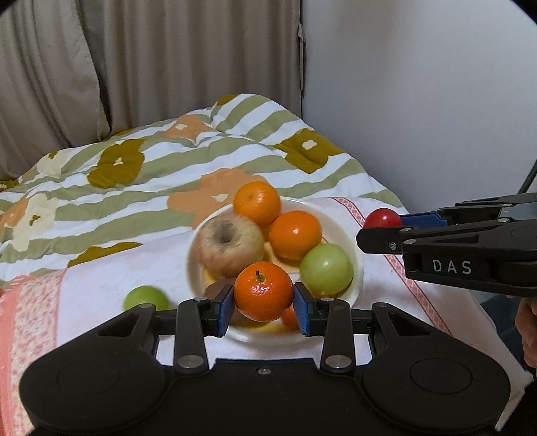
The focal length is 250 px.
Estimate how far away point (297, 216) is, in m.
0.28
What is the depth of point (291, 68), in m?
1.11
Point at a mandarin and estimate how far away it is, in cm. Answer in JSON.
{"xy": [295, 232], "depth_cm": 27.0}
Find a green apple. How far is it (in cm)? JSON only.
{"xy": [327, 271], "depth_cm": 23.7}
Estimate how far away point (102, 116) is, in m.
0.86
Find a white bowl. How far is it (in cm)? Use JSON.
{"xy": [332, 232], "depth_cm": 30.9}
